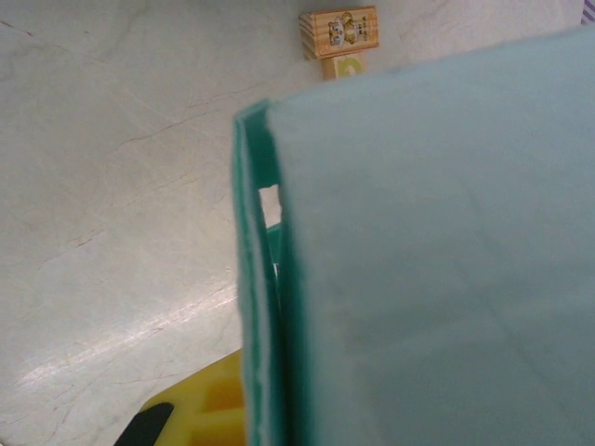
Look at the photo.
the surface at x=236, y=321 to the surface at x=64, y=149 depth separation: 9.2 centimeters
measured depth of the surface at x=20, y=339: 20.9 centimeters
measured depth of the surface at x=356, y=75: 26.9 centimeters
Euclidean distance the surface at x=20, y=339 to the surface at x=236, y=321: 13.8 centimeters
measured distance the surface at x=64, y=149 to the surface at x=356, y=75: 19.8 centimeters
the surface at x=190, y=65 camera range: 21.9 centimeters
depth at the surface at x=149, y=222: 23.1 centimeters
